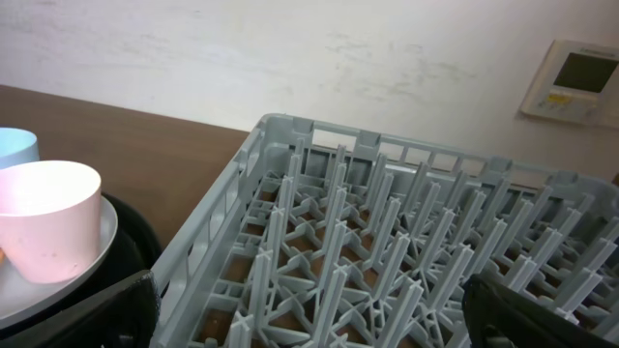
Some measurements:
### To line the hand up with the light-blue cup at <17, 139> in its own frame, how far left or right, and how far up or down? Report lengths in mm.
274 millimeters left and 22 millimeters down

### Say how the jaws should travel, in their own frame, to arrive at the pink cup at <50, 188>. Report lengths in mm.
229 millimeters left, 57 millimeters down and 173 millimeters forward

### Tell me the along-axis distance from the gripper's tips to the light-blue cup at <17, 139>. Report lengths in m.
0.207 meters

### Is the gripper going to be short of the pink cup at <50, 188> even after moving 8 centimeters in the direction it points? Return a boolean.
true

